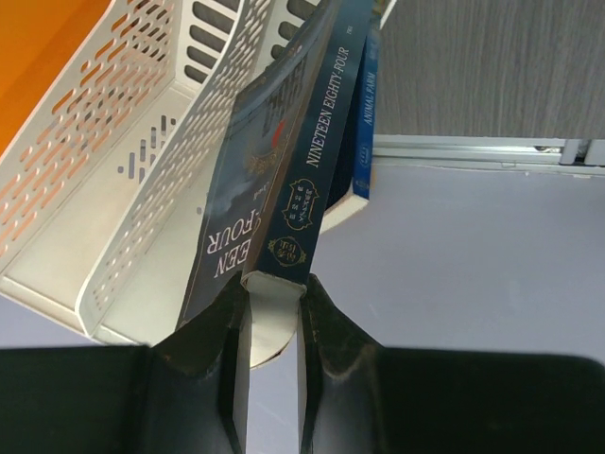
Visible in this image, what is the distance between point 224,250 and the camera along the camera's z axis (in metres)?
0.17

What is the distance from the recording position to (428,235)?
41.9cm

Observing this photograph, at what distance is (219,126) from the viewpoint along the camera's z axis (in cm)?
34.7

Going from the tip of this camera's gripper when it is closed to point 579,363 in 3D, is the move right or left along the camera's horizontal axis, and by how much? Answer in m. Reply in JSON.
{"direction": "right", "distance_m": 0.035}

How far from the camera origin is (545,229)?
397mm

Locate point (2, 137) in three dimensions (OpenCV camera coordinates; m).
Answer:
(-0.230, -0.069, 0.297)

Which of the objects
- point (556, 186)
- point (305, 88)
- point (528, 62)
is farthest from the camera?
point (556, 186)

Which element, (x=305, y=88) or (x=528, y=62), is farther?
(x=528, y=62)

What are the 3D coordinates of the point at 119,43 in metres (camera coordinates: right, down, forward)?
(-0.139, -0.140, 0.301)

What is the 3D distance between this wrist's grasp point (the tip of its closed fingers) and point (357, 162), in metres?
0.05

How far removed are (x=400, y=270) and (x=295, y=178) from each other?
29.3 cm

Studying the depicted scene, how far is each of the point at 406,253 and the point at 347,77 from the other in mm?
284

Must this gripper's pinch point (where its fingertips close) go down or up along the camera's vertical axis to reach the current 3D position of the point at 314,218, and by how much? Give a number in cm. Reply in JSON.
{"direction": "up", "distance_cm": 2.1}

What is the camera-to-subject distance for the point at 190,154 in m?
0.33

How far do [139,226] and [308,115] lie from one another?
0.19 m

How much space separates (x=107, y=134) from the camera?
34.8cm

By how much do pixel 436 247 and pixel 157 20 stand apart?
33.1 centimetres

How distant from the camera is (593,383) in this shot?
33 mm

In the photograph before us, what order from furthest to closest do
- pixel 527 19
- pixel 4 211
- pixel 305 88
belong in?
pixel 527 19 > pixel 4 211 > pixel 305 88

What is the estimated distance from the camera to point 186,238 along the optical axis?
34.8cm

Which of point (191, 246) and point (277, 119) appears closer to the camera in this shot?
point (277, 119)

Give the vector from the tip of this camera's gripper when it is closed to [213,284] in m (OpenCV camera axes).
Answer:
(-0.026, 0.005, 0.021)

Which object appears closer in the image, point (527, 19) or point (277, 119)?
point (277, 119)

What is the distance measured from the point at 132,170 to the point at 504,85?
322mm

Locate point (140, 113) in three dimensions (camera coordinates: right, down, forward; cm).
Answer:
(-15.7, -10.9, 38.5)

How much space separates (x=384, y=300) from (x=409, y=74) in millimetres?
201

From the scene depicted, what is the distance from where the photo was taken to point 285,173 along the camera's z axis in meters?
0.13
